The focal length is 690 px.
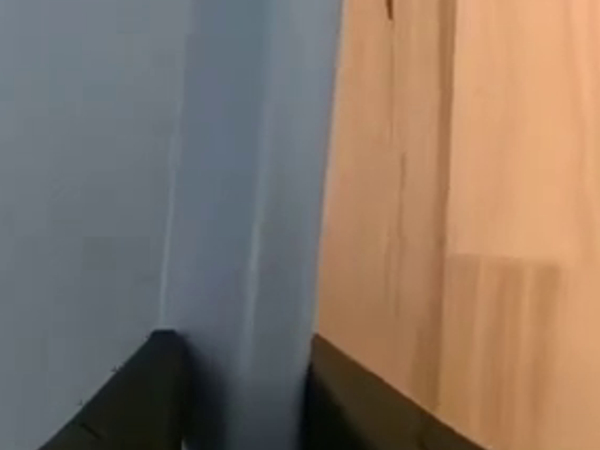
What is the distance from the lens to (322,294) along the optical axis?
132 mm

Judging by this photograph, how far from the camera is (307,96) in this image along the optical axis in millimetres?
108

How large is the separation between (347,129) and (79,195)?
0.051 meters

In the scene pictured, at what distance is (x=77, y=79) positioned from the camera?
119 mm

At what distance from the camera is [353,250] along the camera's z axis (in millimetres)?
134

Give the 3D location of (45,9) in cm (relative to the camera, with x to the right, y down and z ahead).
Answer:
(-4.5, -3.9, 11.7)

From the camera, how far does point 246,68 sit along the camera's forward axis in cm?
11.1

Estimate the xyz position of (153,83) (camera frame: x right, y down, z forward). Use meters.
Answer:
(-0.027, -0.026, 0.123)

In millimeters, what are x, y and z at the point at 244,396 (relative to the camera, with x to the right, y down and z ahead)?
(-8, 25, 99)

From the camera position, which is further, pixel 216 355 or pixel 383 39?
pixel 383 39

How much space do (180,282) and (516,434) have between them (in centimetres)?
7.3

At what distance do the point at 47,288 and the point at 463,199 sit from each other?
0.263 ft

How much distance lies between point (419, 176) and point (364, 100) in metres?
0.018

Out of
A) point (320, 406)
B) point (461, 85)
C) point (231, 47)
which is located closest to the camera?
point (320, 406)

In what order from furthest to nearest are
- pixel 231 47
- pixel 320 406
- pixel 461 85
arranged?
pixel 461 85
pixel 231 47
pixel 320 406

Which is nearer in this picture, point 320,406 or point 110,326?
point 320,406

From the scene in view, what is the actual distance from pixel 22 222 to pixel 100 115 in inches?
0.95

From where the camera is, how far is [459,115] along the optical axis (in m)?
0.139

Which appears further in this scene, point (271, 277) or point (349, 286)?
point (349, 286)

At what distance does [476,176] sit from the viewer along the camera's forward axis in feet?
0.461

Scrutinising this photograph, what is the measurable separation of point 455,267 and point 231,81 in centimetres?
5.8

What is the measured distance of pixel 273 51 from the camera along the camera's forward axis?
107mm

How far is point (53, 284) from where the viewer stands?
11.8 cm
